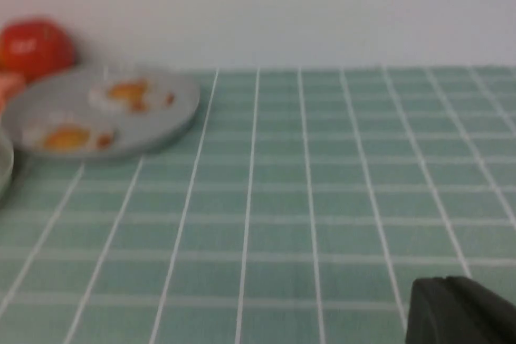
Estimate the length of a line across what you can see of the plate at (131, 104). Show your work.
True size ≈ 18.0 cm
Edge pixels: (3, 112), (195, 112)
Size in pixels = 195 - 3 = 192 px
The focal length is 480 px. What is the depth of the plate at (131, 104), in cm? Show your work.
Depth = focal length × true size / size in pixels = 480 × 18.0 / 192 = 45.0 cm
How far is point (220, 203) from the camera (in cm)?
36.7
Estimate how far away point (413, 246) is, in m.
0.327
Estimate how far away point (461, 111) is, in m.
0.469
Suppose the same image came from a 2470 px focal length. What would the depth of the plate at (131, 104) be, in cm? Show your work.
Depth = focal length × true size / size in pixels = 2470 × 18.0 / 192 = 231.6 cm
